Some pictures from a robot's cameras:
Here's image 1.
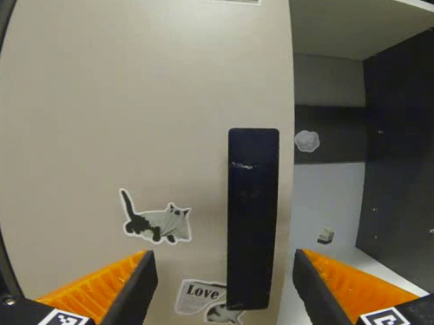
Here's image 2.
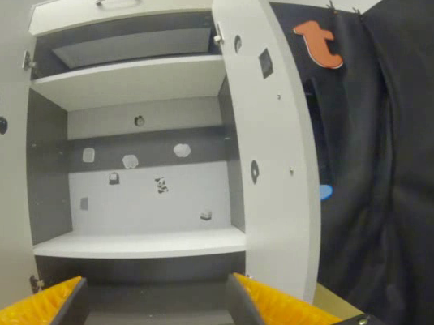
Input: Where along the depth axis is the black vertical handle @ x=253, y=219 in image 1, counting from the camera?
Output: Around 6.1 in.
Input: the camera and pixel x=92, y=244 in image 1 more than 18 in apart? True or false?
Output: False
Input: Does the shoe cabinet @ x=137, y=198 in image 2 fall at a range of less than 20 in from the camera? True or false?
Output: False
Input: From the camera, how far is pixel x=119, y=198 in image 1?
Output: 7.3 in from the camera.
